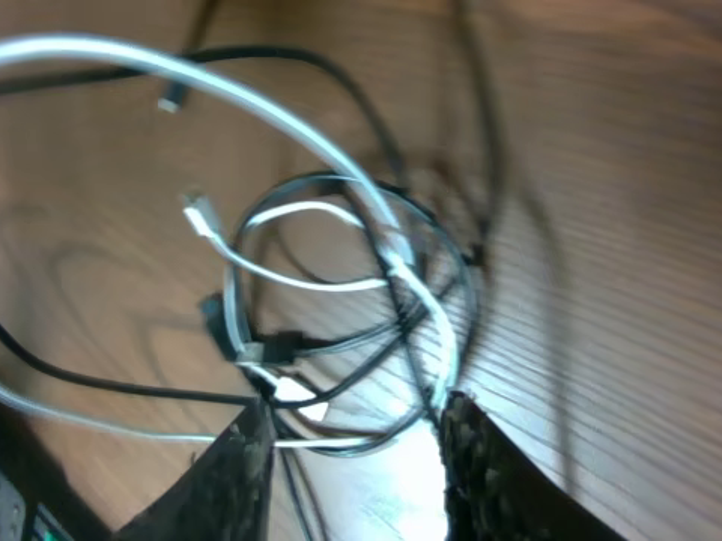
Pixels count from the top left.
> Give the range difference of the spot at pixel x=116, y=490 relative to the spot at pixel x=375, y=414. Report lengths in cm. Spell it out.
eleven centimetres
> When you look at this photo, can you tell me which of the two, the spot at pixel x=629, y=451 or the spot at pixel x=103, y=284, is positioned farther away from the camera that took it?
the spot at pixel x=103, y=284
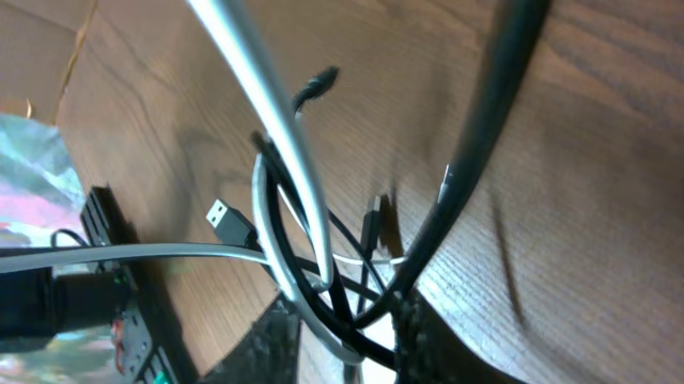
> Give the range difference of the spot at pixel x=199, y=242 relative to the spot at pixel x=657, y=265. Report lengths in cm. Spell it out.
twenty-two centimetres
> When you look at this photo, can you tell me which of the two, the spot at pixel x=502, y=25 or the spot at pixel x=611, y=253, is positioned farther away from the camera that took it?
the spot at pixel x=502, y=25
